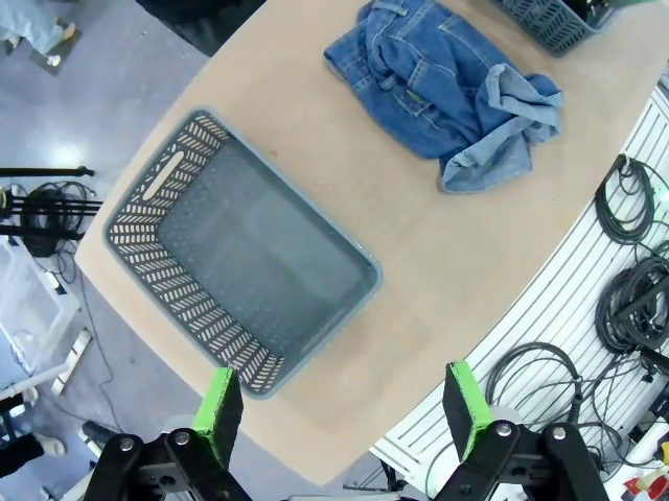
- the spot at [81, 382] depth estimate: 1.532 m
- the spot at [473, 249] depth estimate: 0.513 m
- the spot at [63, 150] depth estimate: 1.480 m
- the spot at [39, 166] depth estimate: 1.499 m
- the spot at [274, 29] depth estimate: 0.513 m
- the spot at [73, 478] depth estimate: 1.644 m
